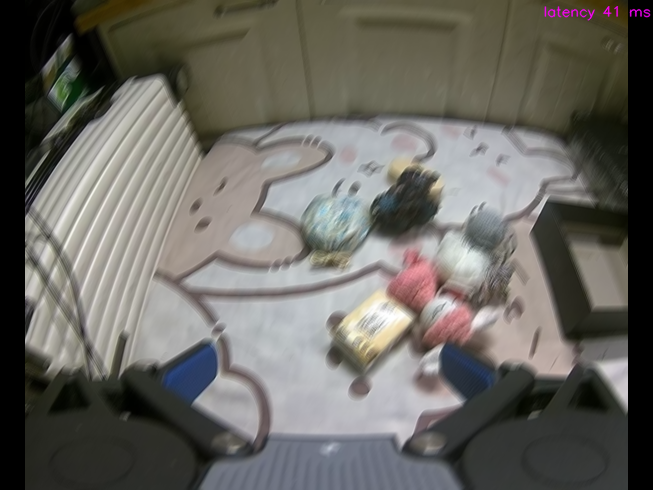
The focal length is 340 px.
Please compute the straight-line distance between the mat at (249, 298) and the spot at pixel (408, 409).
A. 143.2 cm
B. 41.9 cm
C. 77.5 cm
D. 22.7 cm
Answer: D.
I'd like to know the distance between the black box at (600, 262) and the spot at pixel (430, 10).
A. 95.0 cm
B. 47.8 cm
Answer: B.
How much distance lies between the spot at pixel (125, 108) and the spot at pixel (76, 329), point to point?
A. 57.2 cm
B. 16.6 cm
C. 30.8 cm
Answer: C.
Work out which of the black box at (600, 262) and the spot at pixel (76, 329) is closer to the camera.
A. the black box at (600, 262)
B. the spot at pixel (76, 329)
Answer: B.
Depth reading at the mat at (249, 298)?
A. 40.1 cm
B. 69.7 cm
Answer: A.
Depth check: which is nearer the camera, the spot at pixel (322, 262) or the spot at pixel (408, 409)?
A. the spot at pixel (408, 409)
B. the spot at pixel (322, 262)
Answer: A.
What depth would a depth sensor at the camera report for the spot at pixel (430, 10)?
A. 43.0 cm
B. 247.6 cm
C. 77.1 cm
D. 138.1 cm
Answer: A.
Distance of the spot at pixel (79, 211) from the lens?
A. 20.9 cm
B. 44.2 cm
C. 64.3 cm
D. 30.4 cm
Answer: D.
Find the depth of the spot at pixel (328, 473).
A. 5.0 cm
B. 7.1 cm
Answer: A.
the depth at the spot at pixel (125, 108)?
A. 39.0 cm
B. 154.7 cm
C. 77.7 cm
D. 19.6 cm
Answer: A.
